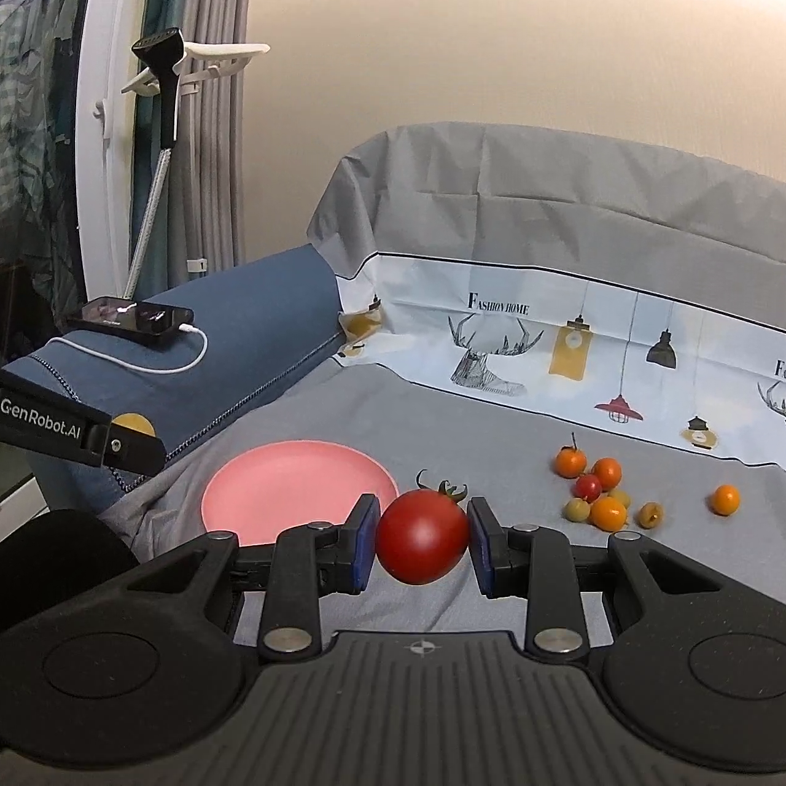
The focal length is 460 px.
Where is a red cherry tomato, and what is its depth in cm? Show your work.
Position in the image: (423, 532)
Edges: (387, 570), (455, 502)
Size in the image = sqrt((455 - 387)^2 + (570 - 502)^2) = 96 px
Real size: about 2.8 cm
Depth = focal length * real size / size in the image = 460 * 2.8 / 96 = 13.4 cm
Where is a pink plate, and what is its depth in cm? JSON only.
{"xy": [273, 487], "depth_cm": 47.3}
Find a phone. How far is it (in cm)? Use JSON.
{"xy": [140, 321], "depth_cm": 44.3}
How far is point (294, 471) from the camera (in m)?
0.498
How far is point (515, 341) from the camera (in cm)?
79.0
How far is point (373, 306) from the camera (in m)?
0.797
